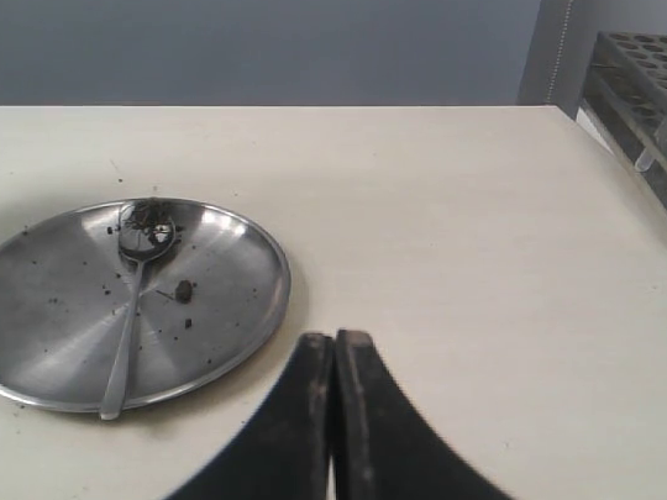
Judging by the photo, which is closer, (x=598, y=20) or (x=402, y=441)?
(x=402, y=441)

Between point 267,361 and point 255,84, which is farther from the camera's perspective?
point 255,84

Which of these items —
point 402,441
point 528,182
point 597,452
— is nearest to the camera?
point 402,441

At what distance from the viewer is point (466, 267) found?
452 mm

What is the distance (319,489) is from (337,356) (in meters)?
0.036

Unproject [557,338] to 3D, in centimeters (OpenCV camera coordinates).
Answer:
(14.4, 5.7, 39.6)

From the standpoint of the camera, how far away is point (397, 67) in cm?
88.7

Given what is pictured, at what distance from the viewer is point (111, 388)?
1.100 ft

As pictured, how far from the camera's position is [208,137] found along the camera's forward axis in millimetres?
602

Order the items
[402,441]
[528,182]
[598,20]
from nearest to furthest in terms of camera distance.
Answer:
[402,441] < [528,182] < [598,20]

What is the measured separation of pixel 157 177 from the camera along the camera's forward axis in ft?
1.761

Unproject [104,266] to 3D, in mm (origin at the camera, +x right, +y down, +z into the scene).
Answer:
(-159, 11, 427)

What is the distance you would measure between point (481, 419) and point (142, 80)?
2.275 feet

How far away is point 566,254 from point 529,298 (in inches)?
2.65

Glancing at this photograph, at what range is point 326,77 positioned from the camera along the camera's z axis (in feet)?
2.887

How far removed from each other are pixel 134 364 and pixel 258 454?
306 millimetres

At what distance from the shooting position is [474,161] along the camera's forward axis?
587mm

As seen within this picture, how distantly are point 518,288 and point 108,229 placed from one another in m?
0.299

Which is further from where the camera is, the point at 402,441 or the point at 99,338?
the point at 99,338

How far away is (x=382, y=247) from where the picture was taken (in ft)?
1.532

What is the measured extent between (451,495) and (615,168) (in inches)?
23.13

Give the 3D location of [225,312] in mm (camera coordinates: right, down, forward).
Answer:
(-70, 40, 396)

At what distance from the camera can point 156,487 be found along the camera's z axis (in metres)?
0.305
